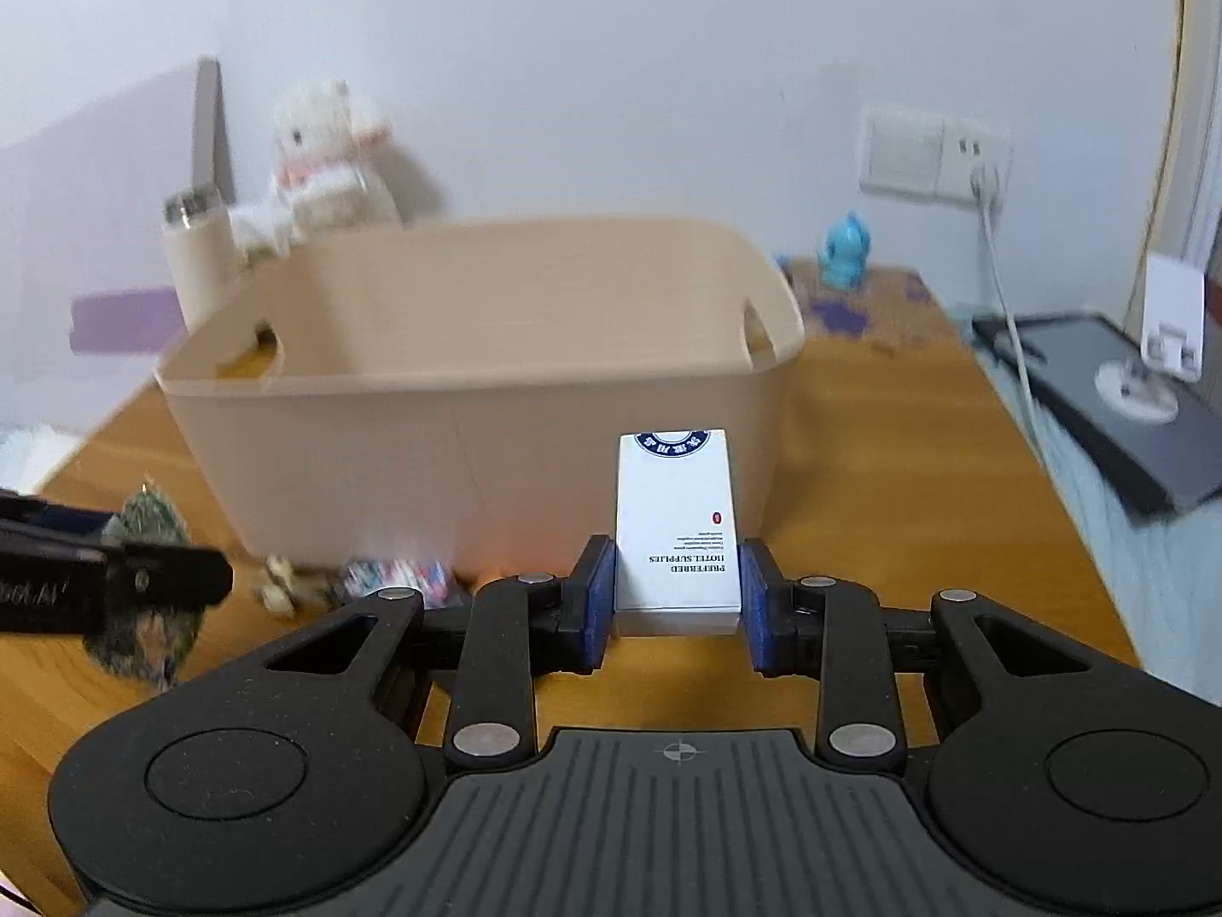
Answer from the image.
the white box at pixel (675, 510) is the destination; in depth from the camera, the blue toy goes closer
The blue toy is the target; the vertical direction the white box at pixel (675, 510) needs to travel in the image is up.
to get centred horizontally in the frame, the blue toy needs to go left.
